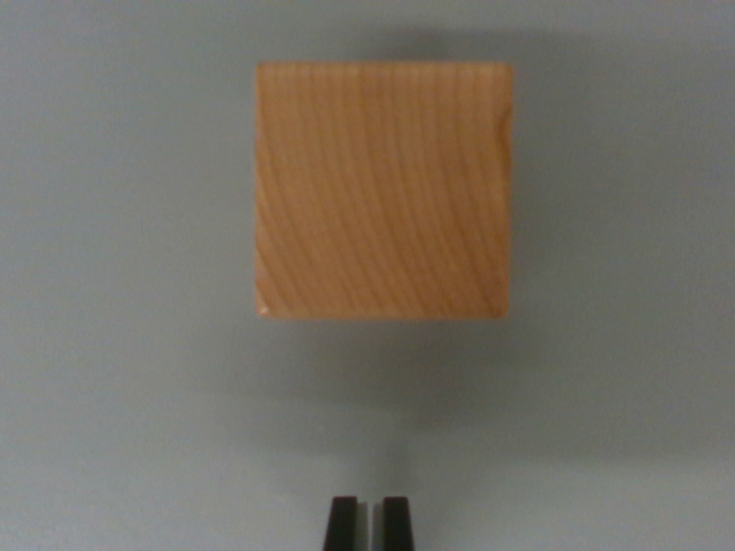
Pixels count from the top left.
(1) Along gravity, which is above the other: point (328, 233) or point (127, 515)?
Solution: point (328, 233)
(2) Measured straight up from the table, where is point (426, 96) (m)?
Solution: 0.043 m
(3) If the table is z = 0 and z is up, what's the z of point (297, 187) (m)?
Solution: 0.043 m
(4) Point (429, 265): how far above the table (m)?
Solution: 0.042 m
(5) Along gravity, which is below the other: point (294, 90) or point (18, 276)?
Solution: point (18, 276)
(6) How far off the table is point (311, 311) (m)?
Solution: 0.042 m
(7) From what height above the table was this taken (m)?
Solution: 0.162 m
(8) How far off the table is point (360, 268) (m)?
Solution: 0.042 m
